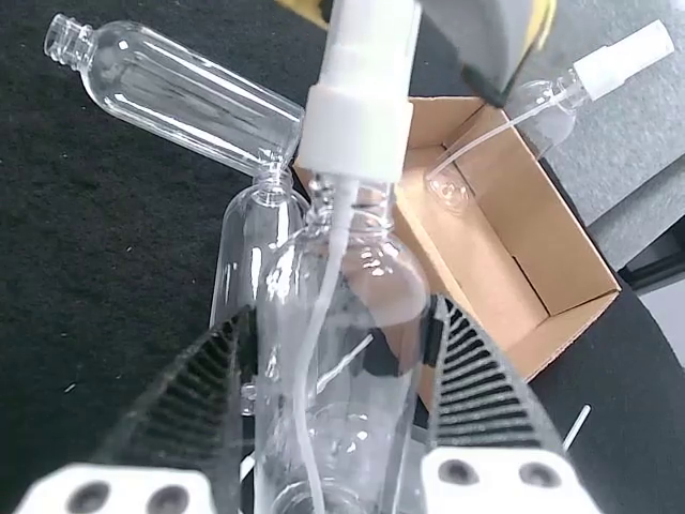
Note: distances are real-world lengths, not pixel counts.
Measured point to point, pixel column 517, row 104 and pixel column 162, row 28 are 20.9 cm apart.
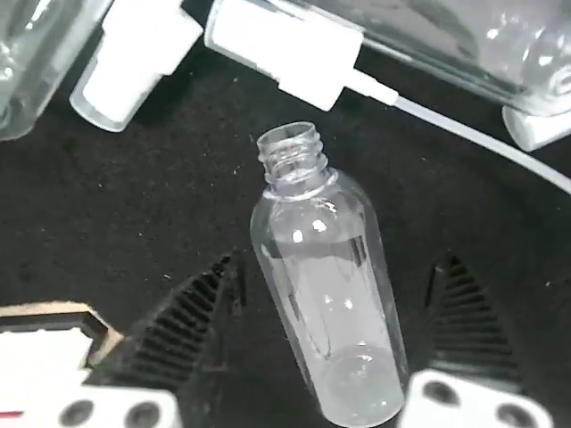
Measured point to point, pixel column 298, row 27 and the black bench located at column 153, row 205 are 8.5 cm apart.
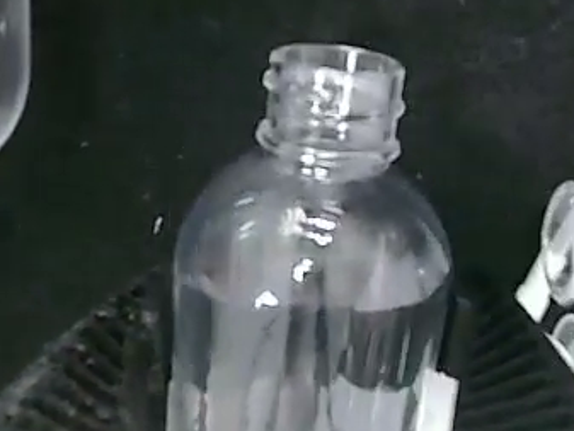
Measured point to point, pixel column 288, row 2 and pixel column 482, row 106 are 3.7 cm apart.
